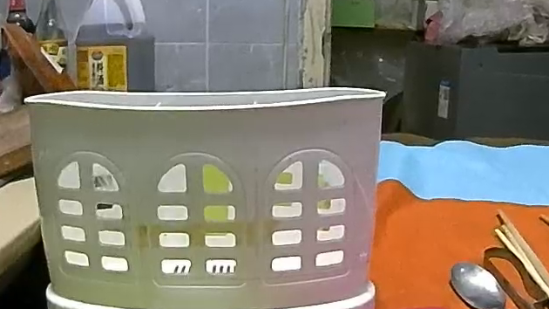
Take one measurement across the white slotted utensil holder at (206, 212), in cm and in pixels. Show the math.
Real size: about 17.3 cm
Opposite edges: (40, 217), (373, 218)
Size in the image = sqrt((373 - 40)^2 + (218 - 217)^2) = 333 px
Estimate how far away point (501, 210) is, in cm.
44.7
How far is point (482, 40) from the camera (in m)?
1.348
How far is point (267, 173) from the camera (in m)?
0.244
